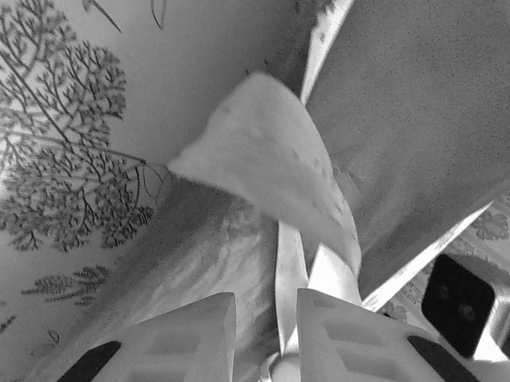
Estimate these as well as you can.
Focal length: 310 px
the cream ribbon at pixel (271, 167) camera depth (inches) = 3.8
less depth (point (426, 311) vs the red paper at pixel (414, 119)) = red paper at pixel (414, 119)
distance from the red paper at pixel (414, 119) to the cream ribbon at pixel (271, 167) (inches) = 3.3
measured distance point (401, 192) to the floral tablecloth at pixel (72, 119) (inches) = 5.8
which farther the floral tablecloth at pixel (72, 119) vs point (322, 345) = floral tablecloth at pixel (72, 119)
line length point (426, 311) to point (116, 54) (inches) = 7.7
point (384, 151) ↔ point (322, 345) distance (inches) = 4.2
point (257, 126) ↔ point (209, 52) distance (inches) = 1.0
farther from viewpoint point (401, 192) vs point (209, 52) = point (401, 192)
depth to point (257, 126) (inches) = 3.8
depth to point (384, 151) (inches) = 5.6
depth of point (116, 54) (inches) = 3.1
